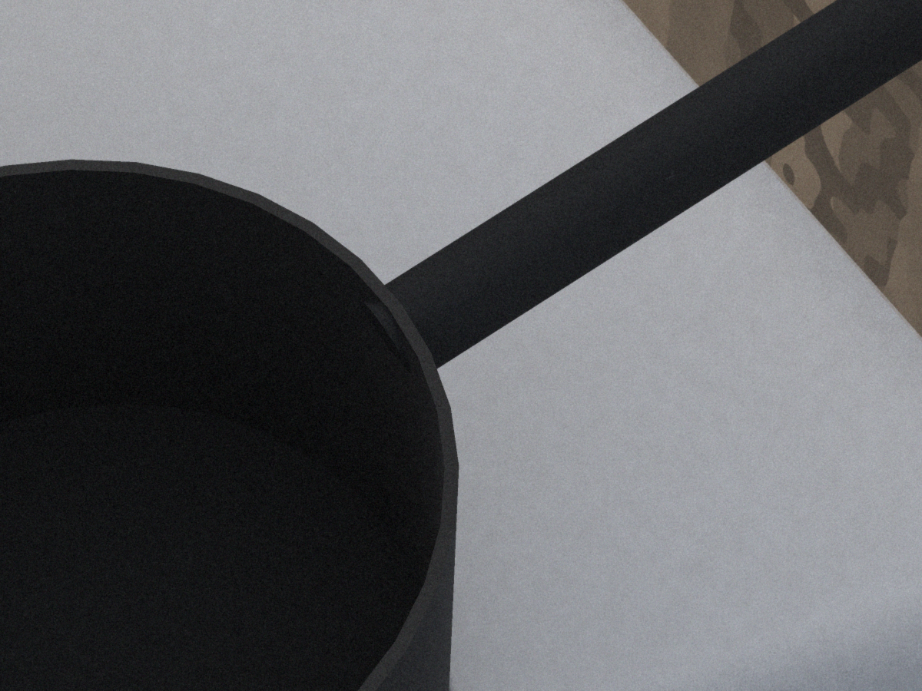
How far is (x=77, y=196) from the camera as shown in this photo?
62.7 centimetres

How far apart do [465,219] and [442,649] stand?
6.70 inches

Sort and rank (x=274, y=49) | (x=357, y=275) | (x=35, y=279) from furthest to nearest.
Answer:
(x=274, y=49), (x=35, y=279), (x=357, y=275)

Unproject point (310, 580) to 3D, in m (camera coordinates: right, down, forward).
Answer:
(-0.036, 0.057, 0.663)

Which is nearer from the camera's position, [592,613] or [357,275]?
[357,275]

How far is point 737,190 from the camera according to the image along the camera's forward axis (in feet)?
2.42

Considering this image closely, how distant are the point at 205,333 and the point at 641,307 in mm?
120

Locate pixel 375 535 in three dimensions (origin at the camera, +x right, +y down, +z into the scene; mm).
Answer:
(-21, 46, 670)

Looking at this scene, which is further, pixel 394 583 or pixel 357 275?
pixel 394 583

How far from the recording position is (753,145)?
2.005ft

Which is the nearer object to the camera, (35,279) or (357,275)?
(357,275)

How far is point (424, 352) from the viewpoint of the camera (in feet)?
1.94

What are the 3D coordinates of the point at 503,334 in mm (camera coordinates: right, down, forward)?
(11, -3, 710)

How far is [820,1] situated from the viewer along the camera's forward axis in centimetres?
87.2

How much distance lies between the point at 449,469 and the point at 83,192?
0.380 feet

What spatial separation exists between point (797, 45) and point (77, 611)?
8.52 inches

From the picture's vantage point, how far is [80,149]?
745mm

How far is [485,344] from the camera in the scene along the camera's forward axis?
70.8 centimetres

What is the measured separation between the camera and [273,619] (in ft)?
2.15

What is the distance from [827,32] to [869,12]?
0.42 inches

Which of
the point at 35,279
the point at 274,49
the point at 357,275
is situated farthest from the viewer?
the point at 274,49

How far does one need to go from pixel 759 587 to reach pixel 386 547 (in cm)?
9.1

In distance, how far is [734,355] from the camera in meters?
0.71
